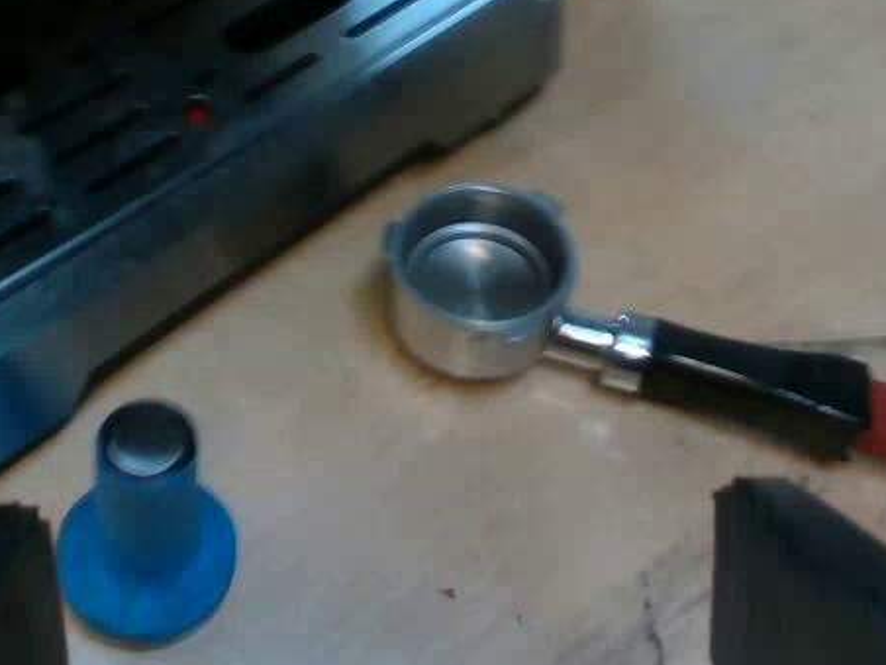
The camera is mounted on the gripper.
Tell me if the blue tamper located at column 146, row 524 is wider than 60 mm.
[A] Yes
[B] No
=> B
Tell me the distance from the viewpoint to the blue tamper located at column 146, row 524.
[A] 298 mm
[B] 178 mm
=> A
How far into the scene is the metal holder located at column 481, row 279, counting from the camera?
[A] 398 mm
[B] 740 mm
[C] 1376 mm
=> A
